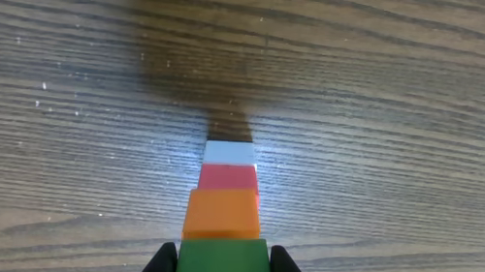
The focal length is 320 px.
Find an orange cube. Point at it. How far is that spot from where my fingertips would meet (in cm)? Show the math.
Where the fingertips would meet: pixel (227, 259), depth ≈ 9.9 cm
Orange cube: pixel (222, 210), depth ≈ 10.3 cm
Forward = object depth - fingertip depth = 10.3 - 9.9 = 0.4 cm
Right of the fingertips ≈ -0.2 cm
Down from the fingertips ≈ -1.5 cm
Distance = sqrt(forward^2 + right^2 + down^2) = sqrt(0.4^2 + (-0.2)^2 + (-1.5)^2) = 1.6 cm
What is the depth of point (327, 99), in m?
0.16
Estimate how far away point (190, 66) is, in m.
0.16
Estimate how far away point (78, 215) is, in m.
0.20
